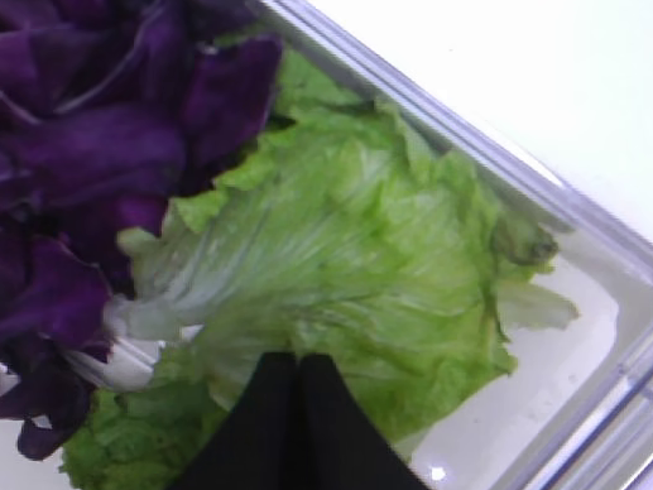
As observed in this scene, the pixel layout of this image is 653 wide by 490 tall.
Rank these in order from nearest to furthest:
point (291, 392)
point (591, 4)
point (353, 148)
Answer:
point (291, 392)
point (353, 148)
point (591, 4)

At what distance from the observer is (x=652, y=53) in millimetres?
154

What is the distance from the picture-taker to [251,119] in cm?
12.6

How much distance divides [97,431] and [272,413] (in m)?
0.087

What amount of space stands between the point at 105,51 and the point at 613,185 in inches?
4.94

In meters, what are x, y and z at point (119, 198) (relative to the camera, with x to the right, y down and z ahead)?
(-0.043, -0.009, 0.125)

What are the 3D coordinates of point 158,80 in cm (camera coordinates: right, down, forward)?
(-3.2, -3.2, 11.8)

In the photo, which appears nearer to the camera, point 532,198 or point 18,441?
point 532,198

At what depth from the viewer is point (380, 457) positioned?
3.22 inches

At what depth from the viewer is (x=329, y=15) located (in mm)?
150

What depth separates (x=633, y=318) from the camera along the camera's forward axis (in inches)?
6.61

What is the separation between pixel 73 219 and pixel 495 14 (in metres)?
0.110

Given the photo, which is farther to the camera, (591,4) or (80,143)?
(591,4)

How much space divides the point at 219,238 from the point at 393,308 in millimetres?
38

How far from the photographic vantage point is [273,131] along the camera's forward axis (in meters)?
0.127

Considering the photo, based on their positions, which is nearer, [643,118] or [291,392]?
[291,392]

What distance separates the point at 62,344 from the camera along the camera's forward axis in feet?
0.500

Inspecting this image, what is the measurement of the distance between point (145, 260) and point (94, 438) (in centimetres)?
6.1

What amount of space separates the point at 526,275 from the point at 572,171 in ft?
0.125

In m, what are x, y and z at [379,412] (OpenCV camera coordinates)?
(0.011, 0.034, 0.128)

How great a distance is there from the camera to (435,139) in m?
0.125

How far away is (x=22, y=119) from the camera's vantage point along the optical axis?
118mm

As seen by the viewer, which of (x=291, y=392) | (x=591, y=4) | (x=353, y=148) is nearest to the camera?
(x=291, y=392)
